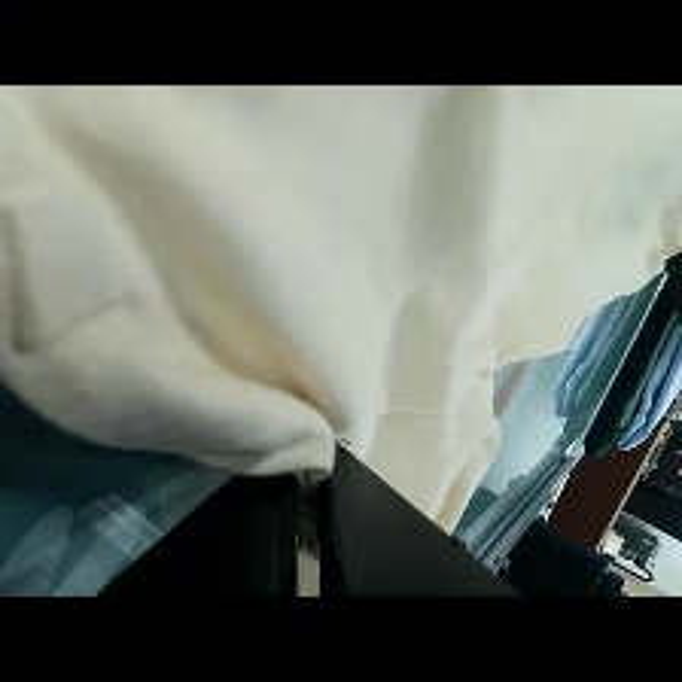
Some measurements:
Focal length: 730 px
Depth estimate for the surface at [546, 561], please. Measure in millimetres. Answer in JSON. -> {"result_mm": 632}
